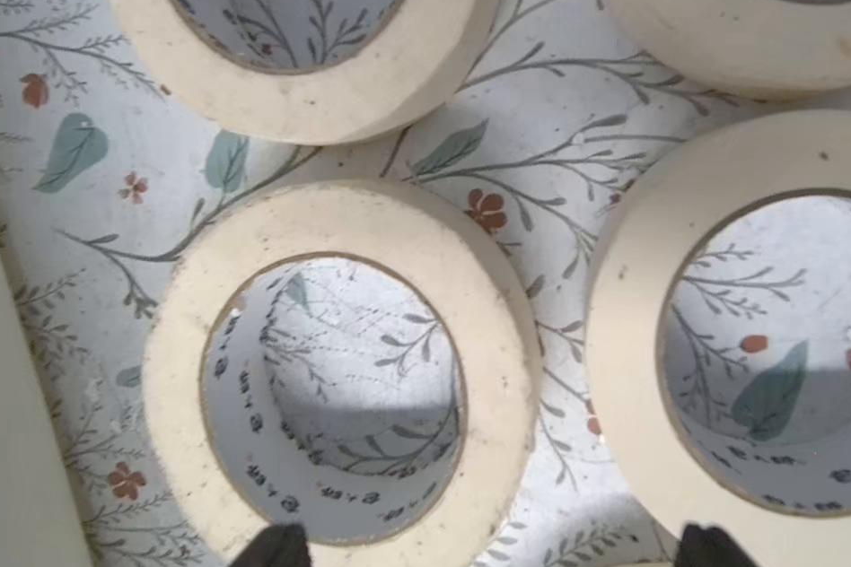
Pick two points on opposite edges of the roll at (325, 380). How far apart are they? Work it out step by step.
Actual span ≈ 11.4 cm
Opposite edges: (157, 320), (527, 453)
Apparent span = √((527 - 157)² + (453 - 320)²) = 393 px
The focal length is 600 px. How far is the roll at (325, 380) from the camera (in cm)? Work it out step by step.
Distance from the camera = focal length · actual span / apparent span = 600 · 11.4 / 393 = 17.4 cm
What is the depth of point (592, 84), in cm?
19.5
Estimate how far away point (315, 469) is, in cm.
20.9
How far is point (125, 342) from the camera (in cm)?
22.1
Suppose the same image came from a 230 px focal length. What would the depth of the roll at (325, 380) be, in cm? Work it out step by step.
Distance from the camera = focal length · actual span / apparent span = 230 · 11.4 / 393 = 6.7 cm
